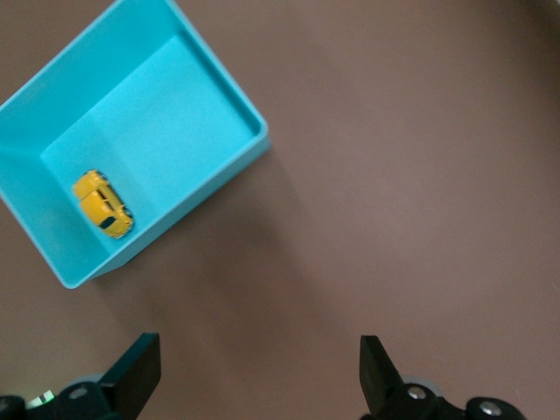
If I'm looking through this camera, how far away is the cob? Not found
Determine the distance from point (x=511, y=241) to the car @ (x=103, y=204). 56.7 centimetres
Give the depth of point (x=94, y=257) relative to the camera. 48.8 centimetres
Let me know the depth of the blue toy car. No blue toy car visible
